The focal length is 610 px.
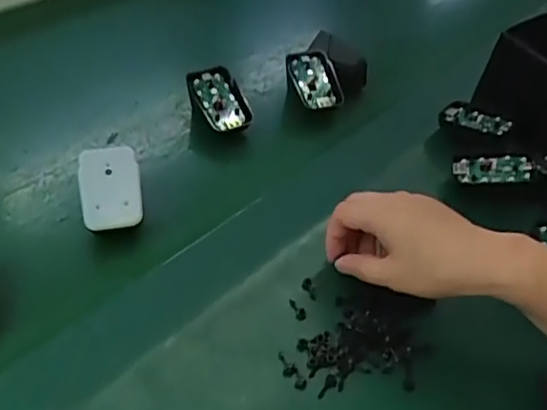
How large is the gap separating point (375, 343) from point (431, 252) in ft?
0.267

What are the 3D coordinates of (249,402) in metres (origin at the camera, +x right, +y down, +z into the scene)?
(-0.015, 0.126, 0.390)

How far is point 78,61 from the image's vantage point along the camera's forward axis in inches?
30.45

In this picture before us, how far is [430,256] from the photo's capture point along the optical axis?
1.264 ft

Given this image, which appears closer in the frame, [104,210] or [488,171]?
[104,210]

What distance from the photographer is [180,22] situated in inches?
38.86

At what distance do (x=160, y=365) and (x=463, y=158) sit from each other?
1.016 feet

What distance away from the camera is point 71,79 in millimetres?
803

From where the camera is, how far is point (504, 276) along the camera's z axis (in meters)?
0.369

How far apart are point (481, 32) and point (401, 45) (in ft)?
0.565

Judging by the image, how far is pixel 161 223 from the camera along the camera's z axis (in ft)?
1.543

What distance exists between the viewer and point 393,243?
400mm

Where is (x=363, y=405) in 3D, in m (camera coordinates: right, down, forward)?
(0.058, 0.131, 0.398)

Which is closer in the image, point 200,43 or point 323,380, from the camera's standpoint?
point 323,380

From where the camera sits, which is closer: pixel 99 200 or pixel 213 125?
pixel 99 200

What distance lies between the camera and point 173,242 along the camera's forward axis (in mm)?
473

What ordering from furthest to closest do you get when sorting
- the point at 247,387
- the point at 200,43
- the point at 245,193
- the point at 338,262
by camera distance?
the point at 200,43, the point at 245,193, the point at 338,262, the point at 247,387

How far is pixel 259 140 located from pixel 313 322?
20.1 centimetres

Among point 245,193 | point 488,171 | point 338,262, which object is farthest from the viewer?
point 245,193

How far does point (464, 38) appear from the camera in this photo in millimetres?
630

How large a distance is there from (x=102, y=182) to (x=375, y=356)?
235mm

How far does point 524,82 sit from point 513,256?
0.757 feet

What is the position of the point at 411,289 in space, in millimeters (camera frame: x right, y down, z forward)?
(89, 55, 395)
